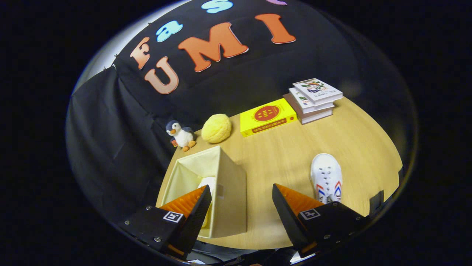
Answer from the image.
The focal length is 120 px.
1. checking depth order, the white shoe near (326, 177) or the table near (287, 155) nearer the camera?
the white shoe
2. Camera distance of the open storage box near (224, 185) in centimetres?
25.2 cm
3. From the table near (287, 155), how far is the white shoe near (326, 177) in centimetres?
17.1 cm
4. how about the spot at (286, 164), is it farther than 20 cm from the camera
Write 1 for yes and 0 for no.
1
